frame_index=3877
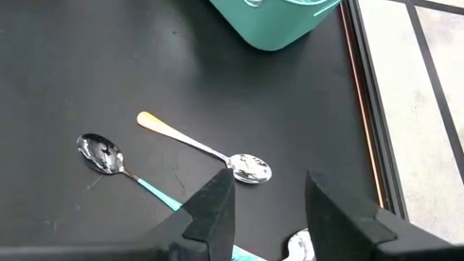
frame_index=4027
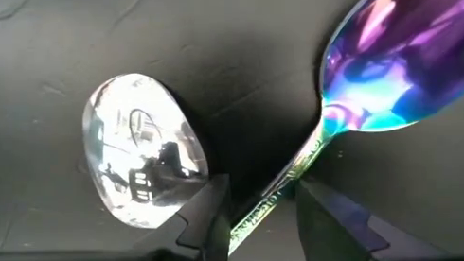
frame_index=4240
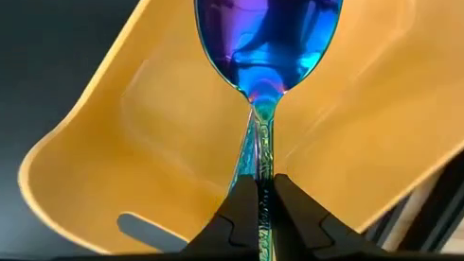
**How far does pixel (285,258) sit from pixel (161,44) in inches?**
5.3 inches

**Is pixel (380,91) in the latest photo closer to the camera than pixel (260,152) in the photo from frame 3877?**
yes

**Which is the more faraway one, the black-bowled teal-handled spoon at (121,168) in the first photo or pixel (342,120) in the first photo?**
pixel (342,120) in the first photo

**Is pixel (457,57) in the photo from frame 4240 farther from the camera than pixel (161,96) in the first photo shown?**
no

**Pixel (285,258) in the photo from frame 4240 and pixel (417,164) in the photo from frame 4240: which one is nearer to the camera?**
pixel (285,258) in the photo from frame 4240

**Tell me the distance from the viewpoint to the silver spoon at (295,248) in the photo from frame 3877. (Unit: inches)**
13.8 inches

